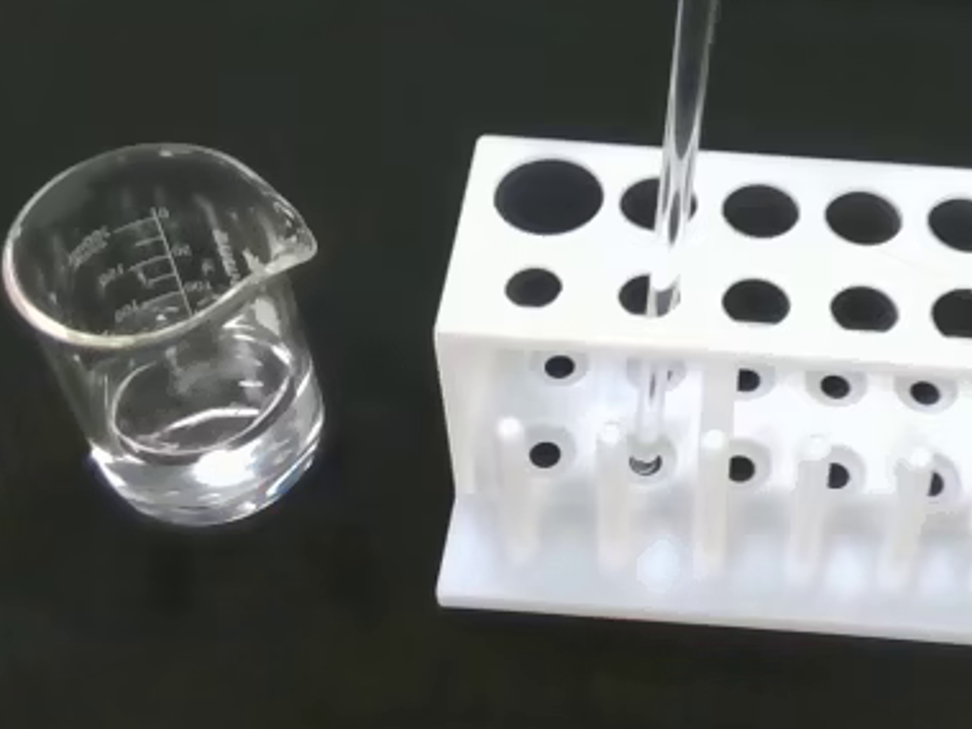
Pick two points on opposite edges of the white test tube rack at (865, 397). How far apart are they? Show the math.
Actual size ≈ 13.2 cm
Opposite edges: (861, 634), (895, 165)
Apparent size = √((895 − 861)² + (634 − 165)²) = 470 px
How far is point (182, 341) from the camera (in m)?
0.387
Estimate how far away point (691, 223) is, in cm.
42.9
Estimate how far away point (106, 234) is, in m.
0.439
